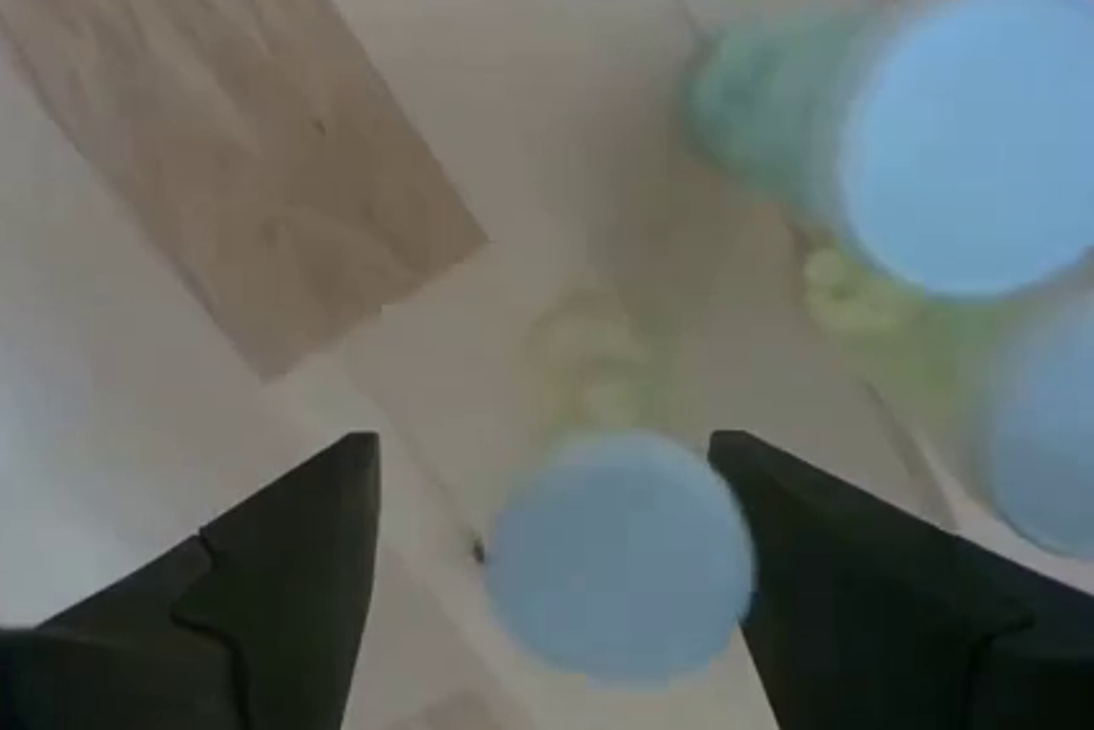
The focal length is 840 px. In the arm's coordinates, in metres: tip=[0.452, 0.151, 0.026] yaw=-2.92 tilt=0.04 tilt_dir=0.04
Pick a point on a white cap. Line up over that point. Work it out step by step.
White cap: pixel (995, 157)
Spot straight below the gripper: (551, 461)
Error right in the image ≈ 0.034 m
Error up in the image ≈ 0.044 m
Image right, in the arm's axes = (cos(yaw), sin(yaw)) = (cos(-2.92), sin(-2.92)) = (-0.976, -0.220)
Image up, in the arm's axes = (-sin(yaw), cos(yaw)) = (0.220, -0.976)
Move = error right · image right + error up · image up = 0.034 · (-0.976, -0.220) + 0.044 · (0.220, -0.976) = (-0.024, -0.050) m
New position = tip + move = (0.452, 0.151) + (-0.024, -0.050) = (0.428, 0.101) m
Length of the move = √((-0.024)² + (-0.050)²) = 0.055 m
Lined up before moving (within 0.02 m)? 0.055 ≥ 0.02, so no
